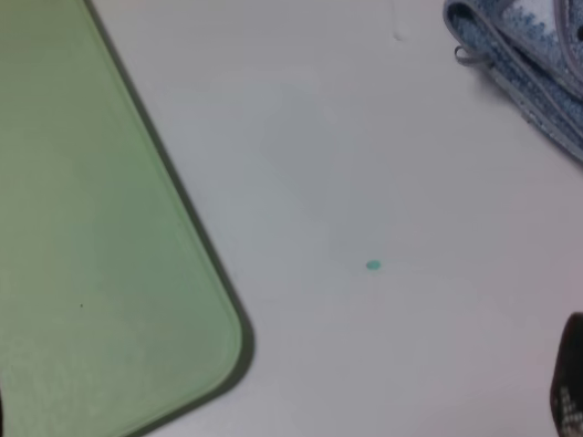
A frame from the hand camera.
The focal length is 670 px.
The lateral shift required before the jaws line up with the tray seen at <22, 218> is 155 mm to the left.
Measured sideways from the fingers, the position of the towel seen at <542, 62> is 176 mm to the right.
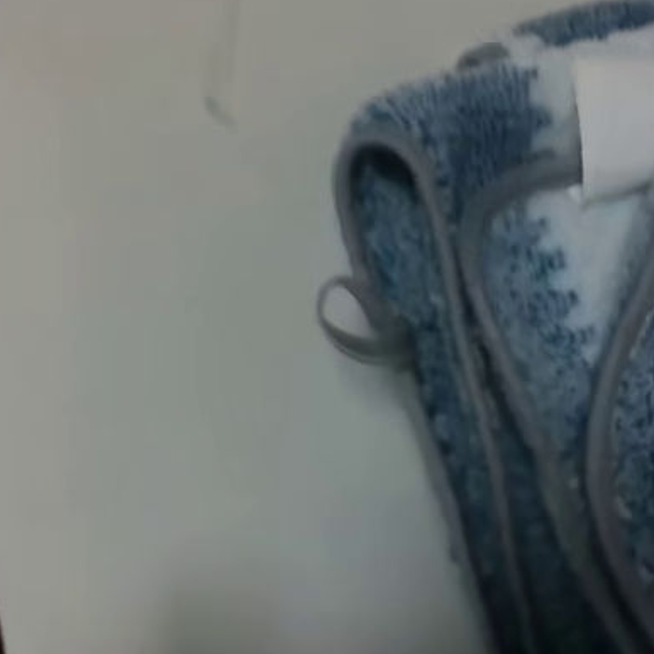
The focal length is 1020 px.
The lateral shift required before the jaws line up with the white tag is 47 mm to the right.
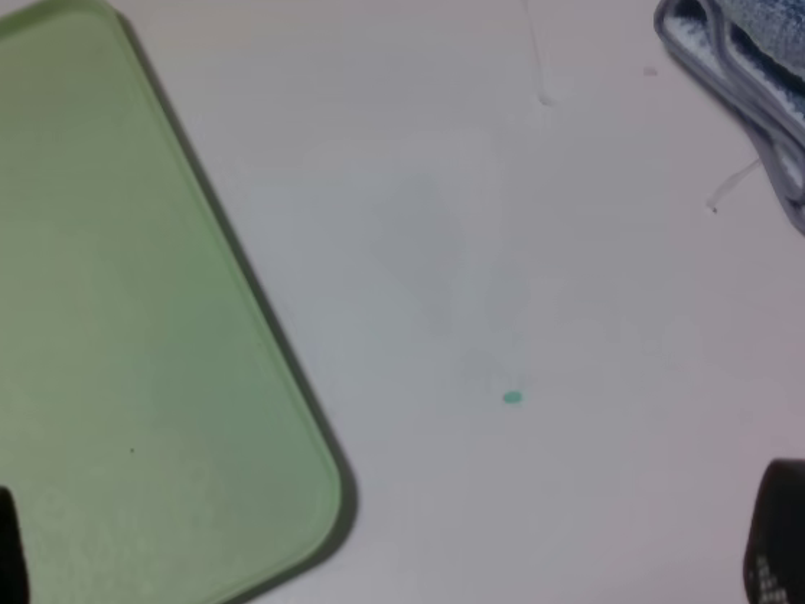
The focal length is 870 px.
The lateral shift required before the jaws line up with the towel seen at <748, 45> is 193 mm to the right.
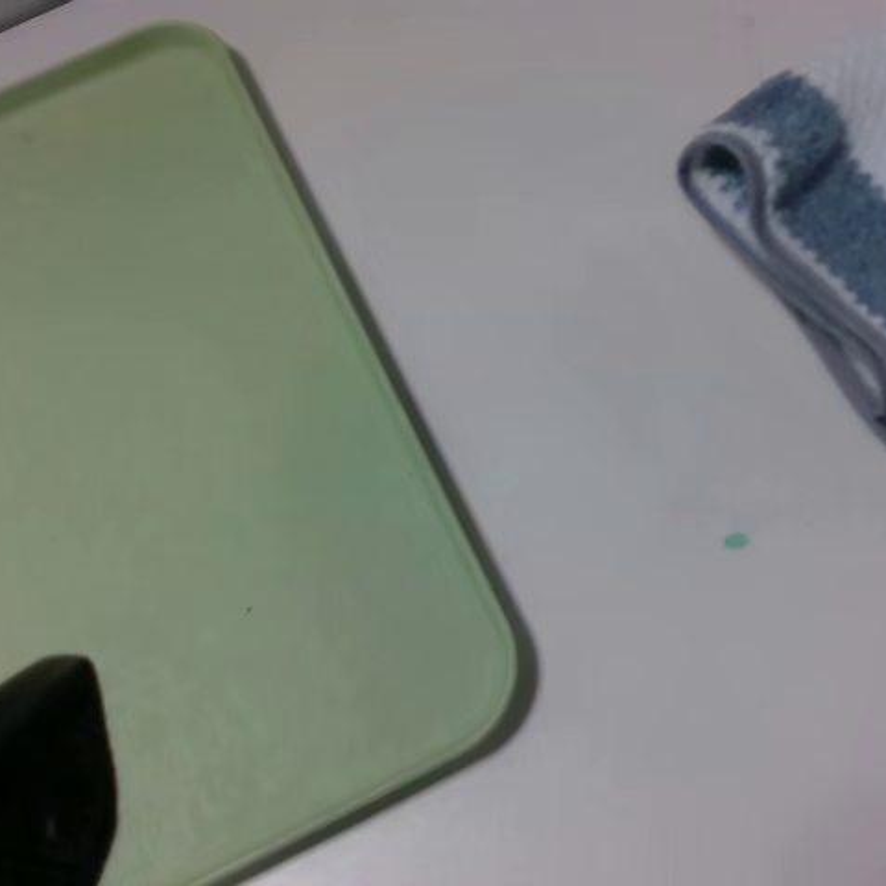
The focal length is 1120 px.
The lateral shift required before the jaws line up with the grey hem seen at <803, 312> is 103 mm to the right.
